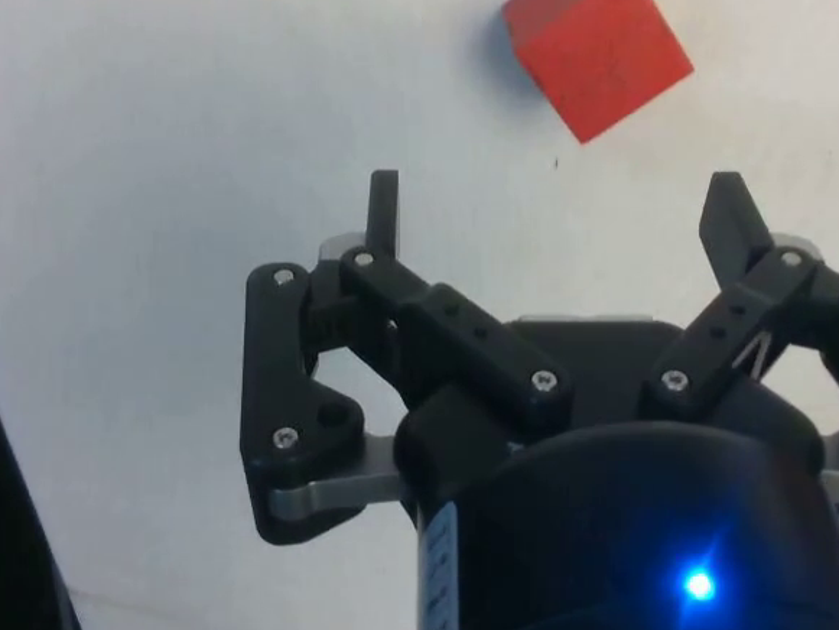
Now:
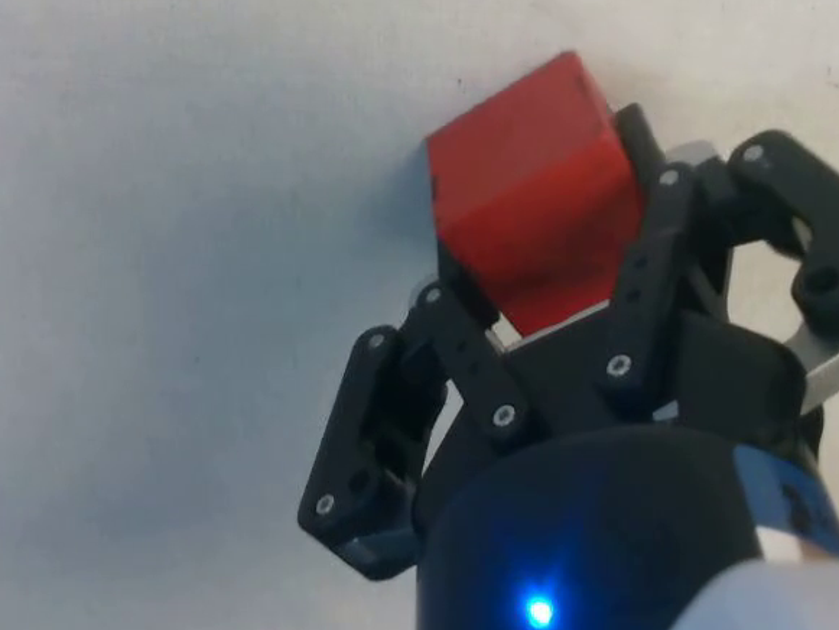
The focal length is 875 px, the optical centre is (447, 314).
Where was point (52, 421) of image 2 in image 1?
[219, 211]
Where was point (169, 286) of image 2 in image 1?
[323, 99]
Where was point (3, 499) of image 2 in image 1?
[168, 280]
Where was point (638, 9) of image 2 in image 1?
out of view
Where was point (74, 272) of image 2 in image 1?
[257, 80]
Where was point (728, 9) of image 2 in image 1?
out of view
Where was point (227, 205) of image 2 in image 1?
[375, 32]
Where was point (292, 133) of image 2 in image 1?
out of view
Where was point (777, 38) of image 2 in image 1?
out of view
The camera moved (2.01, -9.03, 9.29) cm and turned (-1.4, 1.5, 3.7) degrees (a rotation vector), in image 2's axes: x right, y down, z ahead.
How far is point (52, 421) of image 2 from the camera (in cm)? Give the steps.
Match in image 1: (219, 211)
Lens distortion: small
With the camera's turn undone = (219, 211) rotated by (1.4, -1.5, -3.7) degrees = (187, 204)
Parallax in y = 204 − 421 = -217 px
Pixels from centre = 204 − 314 = -110 px
Depth = (focal length × move down − pixels from centre × move ahead) / parallax = (875 × (-9.03) − (-110) × 9.29) / (-217) = (-7901.25 − (-1021.9)) / (-217) = -6879.35 / (-217) = 31.7 cm
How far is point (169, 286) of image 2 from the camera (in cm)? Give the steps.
Match in image 1: (323, 99)
Lens distortion: small
With the camera's turn undone = (323, 99) rotated by (1.4, -1.5, -3.7) degrees = (284, 85)
Parallax in y = 85 − 286 = -201 px
Pixels from centre = 85 − 314 = -229 px
Depth = (focal length × move down − pixels from centre × move ahead) / parallax = (875 × (-9.03) − (-229) × 9.29) / (-201) = (-7901.25 − (-2127.41)) / (-201) = -5773.84 / (-201) = 28.7 cm
